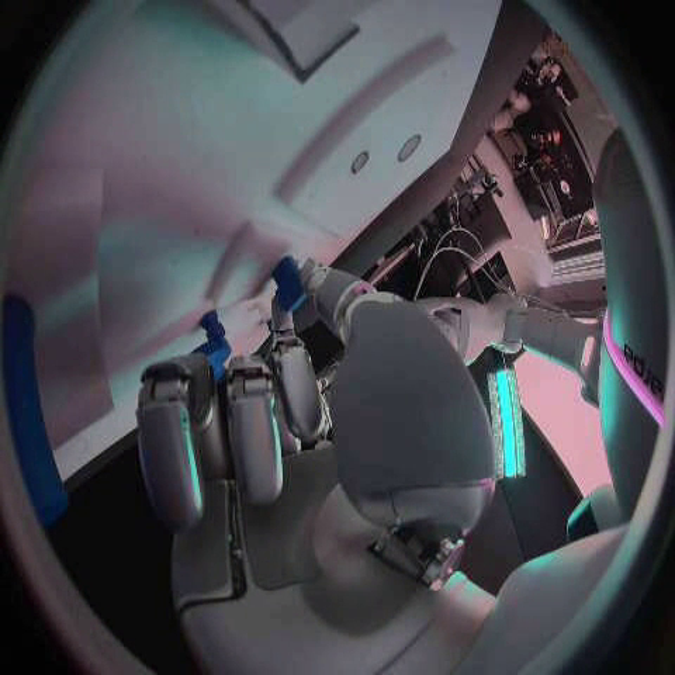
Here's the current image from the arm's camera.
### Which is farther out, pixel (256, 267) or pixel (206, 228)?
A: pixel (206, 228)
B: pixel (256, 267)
B

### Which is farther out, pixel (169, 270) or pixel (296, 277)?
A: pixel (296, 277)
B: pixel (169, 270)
A

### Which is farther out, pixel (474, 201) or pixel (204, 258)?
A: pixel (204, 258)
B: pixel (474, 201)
B

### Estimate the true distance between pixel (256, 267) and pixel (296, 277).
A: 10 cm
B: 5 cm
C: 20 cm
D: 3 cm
D

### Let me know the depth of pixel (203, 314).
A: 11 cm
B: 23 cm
A

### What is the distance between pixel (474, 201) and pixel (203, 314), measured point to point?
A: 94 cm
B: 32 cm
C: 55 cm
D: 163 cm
D

